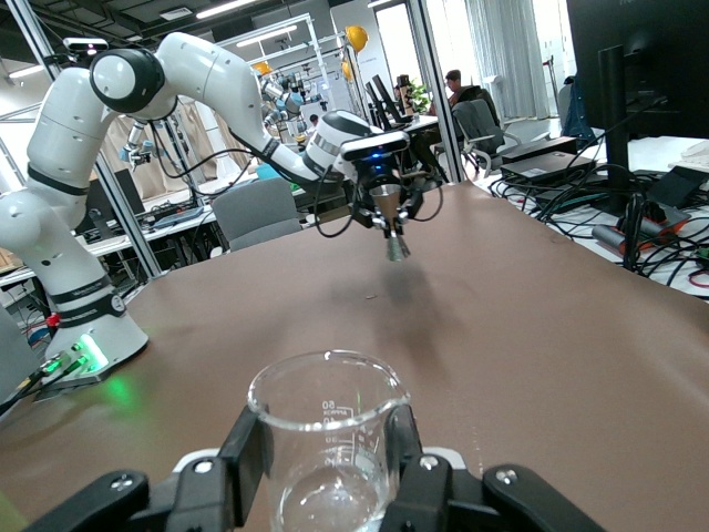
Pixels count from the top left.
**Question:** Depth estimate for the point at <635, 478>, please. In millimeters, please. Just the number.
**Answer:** 374

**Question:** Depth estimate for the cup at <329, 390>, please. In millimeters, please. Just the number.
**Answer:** 170

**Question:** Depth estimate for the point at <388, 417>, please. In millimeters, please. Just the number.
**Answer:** 140

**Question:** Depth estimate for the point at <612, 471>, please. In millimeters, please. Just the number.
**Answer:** 385

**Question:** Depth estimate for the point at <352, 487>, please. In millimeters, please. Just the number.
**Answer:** 139

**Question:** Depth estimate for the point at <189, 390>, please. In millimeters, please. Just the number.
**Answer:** 744

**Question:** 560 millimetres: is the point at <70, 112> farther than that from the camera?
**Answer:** yes

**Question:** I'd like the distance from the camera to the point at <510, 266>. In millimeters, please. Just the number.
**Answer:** 815

